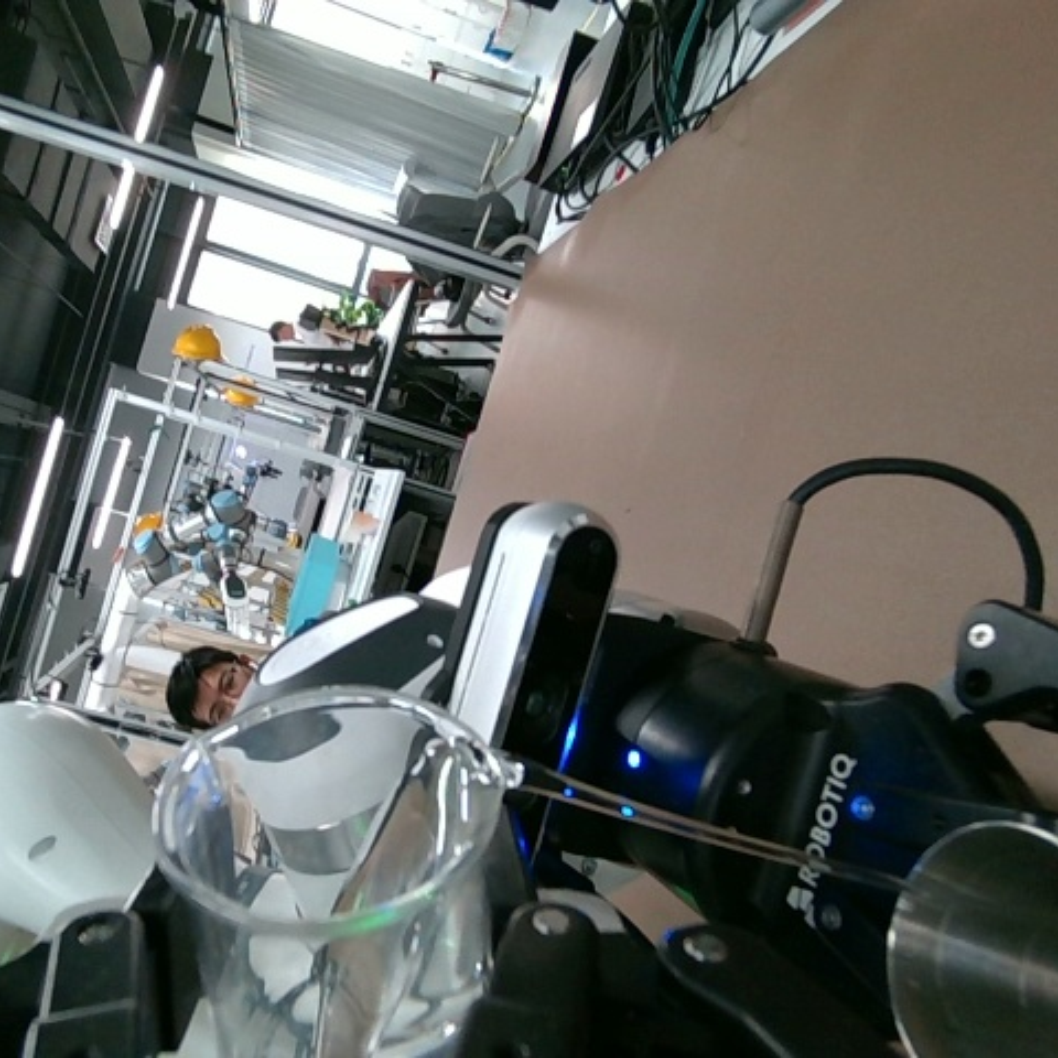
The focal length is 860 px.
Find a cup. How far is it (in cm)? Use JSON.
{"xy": [325, 825], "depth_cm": 15.2}
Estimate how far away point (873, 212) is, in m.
0.514
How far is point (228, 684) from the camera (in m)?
1.880
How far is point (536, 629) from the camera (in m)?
0.219
